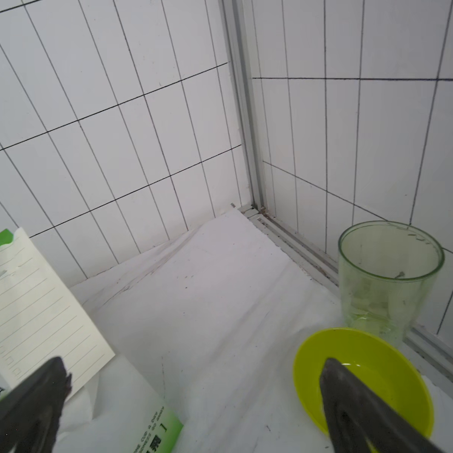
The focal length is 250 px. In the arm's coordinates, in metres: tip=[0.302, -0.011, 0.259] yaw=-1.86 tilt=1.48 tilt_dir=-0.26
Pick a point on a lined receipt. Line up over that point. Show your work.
Lined receipt: pixel (28, 323)
Where the gripper would land: below the image
Gap right in the image ≈ -0.158 m
Gap up in the image ≈ 0.085 m
Image right, in the arm's axes = (cos(yaw), sin(yaw)) = (cos(-1.86), sin(-1.86)) = (-0.285, -0.958)
Image up, in the arm's axes = (-sin(yaw), cos(yaw)) = (0.958, -0.285)
Move = gap right × image right + gap up × image up = -0.158 × (-0.285, -0.958) + 0.085 × (0.958, -0.285) = (0.126, 0.127) m
Goal = tip + move = (0.302, -0.011) + (0.126, 0.127) = (0.428, 0.116) m
Distance to move = √(0.126² + 0.127²) = 0.179 m
Lined up already (within 0.02 m)? 0.179 ≥ 0.02, so no
